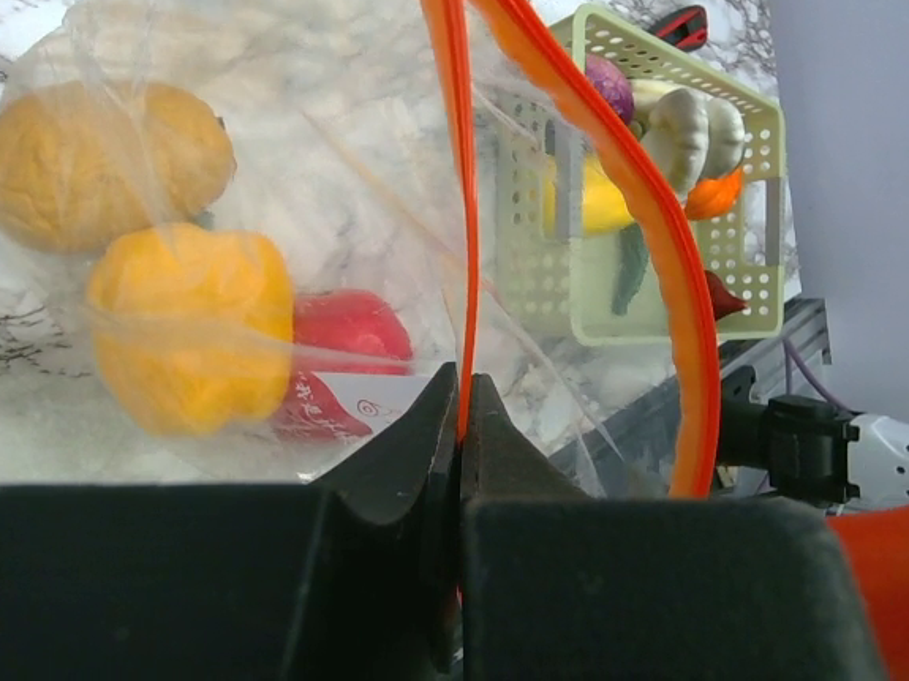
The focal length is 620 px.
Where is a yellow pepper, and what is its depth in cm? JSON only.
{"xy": [192, 302], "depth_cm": 22.8}
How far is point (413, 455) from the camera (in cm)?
9.1
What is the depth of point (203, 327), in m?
0.230
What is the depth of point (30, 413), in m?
0.262
